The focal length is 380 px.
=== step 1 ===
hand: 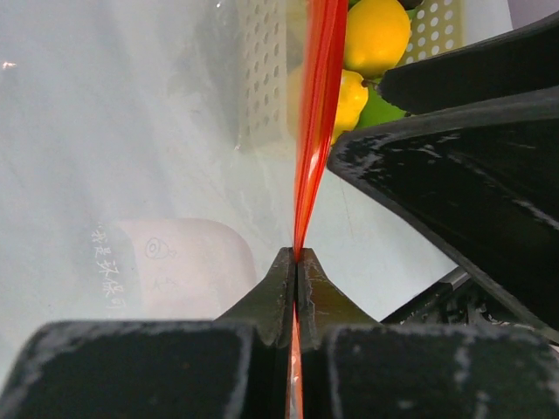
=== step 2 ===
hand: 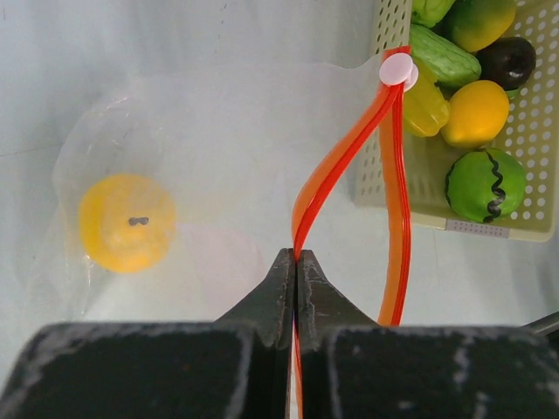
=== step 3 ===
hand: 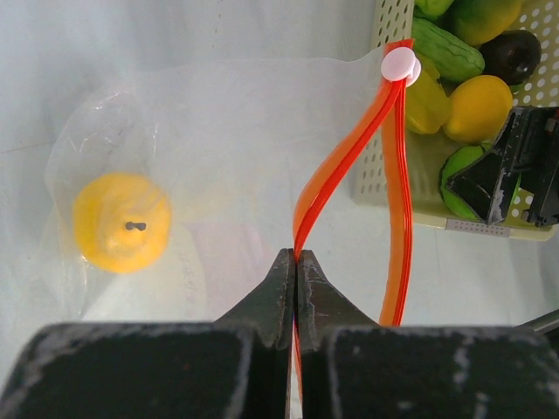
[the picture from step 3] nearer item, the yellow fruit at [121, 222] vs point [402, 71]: point [402, 71]
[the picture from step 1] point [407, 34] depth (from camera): 34 centimeters
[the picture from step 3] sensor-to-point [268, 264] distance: 37 centimeters
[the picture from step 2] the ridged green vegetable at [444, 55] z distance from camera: 39 centimeters
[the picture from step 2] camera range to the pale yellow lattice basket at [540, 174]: 39 centimeters
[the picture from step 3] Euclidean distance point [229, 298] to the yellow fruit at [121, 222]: 12 centimeters
